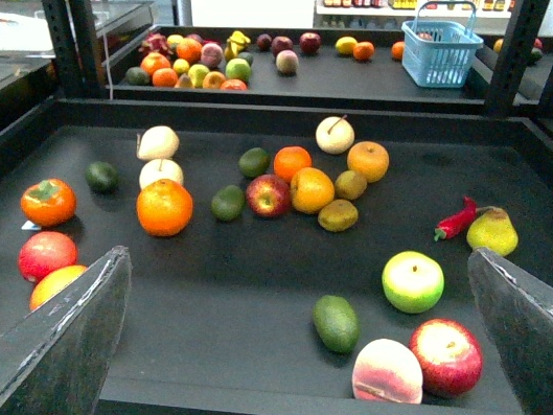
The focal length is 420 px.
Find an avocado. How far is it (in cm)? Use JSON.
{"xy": [336, 322], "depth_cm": 52.7}
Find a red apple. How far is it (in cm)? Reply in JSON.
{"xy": [446, 355], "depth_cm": 46.7}
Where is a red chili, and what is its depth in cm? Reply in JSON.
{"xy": [460, 218], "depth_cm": 74.1}
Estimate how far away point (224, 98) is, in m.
1.152
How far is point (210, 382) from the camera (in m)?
0.503
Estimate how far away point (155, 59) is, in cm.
139.5
